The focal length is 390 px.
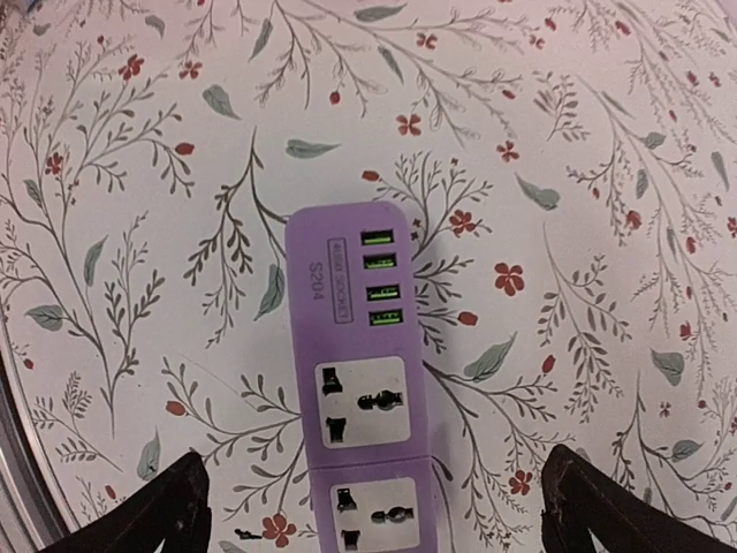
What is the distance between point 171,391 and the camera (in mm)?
168

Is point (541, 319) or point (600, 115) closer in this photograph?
point (541, 319)

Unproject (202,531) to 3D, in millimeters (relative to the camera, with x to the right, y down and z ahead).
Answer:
(-45, 69, 84)

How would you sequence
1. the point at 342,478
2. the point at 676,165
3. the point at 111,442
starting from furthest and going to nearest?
the point at 676,165 > the point at 111,442 > the point at 342,478

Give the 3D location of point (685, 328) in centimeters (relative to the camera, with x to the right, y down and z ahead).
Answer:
(19.4, 3.4, 18.6)

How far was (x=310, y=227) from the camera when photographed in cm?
15.2

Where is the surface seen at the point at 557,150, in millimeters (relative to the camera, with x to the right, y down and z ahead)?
(106, -70, 197)

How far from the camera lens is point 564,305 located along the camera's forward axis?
18.4 cm

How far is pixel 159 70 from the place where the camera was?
0.632ft

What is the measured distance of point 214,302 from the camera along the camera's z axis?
176 mm

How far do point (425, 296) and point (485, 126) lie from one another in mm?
98

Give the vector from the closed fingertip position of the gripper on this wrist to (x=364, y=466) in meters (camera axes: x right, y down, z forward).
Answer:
(-0.003, 0.021, 0.046)

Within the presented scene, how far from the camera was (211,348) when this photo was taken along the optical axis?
17.2 centimetres

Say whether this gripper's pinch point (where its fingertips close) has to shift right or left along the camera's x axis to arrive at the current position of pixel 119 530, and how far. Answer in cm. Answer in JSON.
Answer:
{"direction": "left", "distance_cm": 5.0}

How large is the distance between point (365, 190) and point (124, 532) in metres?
0.167

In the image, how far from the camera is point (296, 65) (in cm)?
19.6

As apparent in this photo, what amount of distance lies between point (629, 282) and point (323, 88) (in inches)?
7.90

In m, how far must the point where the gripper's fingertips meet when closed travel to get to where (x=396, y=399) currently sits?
0.052

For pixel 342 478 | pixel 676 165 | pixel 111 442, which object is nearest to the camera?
pixel 342 478

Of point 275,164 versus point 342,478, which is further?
point 275,164

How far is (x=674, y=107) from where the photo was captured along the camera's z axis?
210mm

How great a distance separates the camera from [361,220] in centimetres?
15.4

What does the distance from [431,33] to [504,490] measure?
25.7cm

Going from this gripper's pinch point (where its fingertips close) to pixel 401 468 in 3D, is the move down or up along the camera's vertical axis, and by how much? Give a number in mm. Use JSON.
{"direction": "down", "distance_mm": 23}

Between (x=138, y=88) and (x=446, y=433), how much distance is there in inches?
10.12

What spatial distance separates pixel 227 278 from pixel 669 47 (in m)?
0.370
